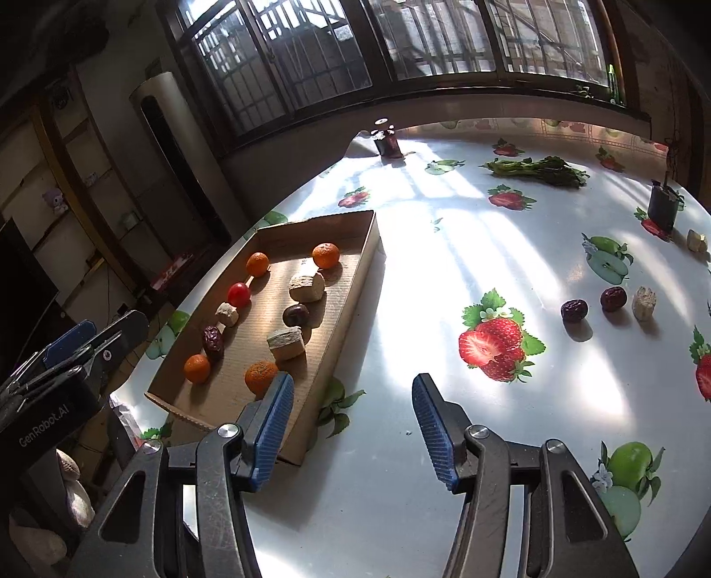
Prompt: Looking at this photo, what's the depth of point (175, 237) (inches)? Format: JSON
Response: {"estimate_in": 64.7}

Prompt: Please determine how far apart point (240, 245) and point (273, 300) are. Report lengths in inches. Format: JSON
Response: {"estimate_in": 6.7}

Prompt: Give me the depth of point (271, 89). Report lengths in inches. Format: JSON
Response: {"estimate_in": 53.8}

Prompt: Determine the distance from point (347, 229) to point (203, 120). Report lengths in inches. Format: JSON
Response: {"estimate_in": 79.9}

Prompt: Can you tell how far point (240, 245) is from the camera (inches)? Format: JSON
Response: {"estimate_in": 16.9}

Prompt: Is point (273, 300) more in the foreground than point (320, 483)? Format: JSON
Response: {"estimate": false}

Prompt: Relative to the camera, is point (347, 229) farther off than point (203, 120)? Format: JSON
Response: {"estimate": false}

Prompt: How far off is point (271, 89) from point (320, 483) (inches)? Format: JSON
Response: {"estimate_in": 82.0}

